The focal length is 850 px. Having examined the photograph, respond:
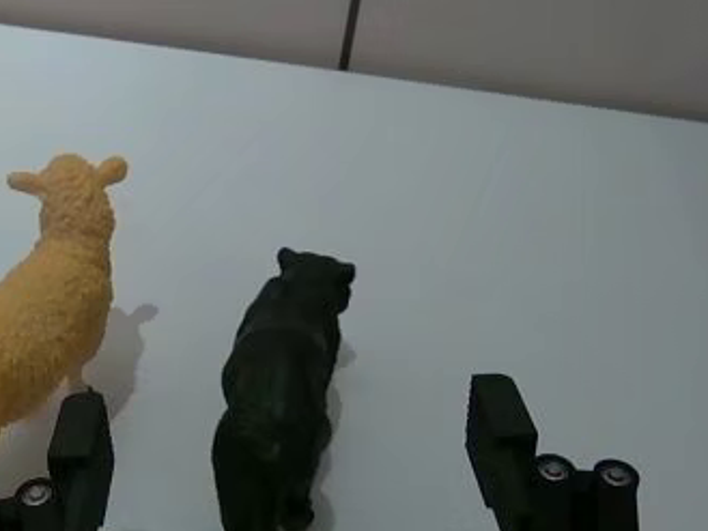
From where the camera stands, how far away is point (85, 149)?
320 mm

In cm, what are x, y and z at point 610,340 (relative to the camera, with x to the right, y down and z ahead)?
(8.5, 2.5, 29.5)

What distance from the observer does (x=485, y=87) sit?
1.330 feet

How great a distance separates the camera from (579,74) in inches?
15.69

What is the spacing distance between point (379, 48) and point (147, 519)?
253 mm

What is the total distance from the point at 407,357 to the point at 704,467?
0.299 ft

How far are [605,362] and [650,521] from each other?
6.0cm

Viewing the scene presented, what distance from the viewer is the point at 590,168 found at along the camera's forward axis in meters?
0.367

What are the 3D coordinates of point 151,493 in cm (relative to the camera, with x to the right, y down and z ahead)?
(-5.3, 5.9, 21.9)

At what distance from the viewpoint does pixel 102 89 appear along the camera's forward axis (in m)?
0.352

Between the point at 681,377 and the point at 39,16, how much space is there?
312 millimetres

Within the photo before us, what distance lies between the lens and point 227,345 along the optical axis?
26.3 centimetres

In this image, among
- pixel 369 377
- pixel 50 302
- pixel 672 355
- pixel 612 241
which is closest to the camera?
pixel 50 302

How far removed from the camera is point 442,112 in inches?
14.88

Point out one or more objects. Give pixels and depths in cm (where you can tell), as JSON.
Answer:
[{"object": "black toy animal", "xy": [278, 360]}, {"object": "yellow woolly toy animal", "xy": [13, 351], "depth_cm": 18.2}]

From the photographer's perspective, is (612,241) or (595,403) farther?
(612,241)

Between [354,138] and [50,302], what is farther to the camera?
[354,138]

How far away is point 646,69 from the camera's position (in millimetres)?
398
